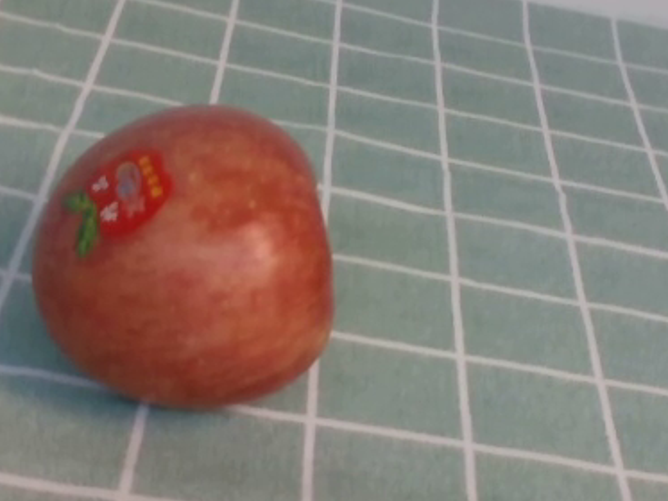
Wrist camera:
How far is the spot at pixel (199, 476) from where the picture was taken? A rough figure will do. Approx. 0.24 meters
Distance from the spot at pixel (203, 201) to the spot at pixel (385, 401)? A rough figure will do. Approx. 0.08 meters
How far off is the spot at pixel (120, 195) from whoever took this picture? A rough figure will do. Approx. 0.22 meters
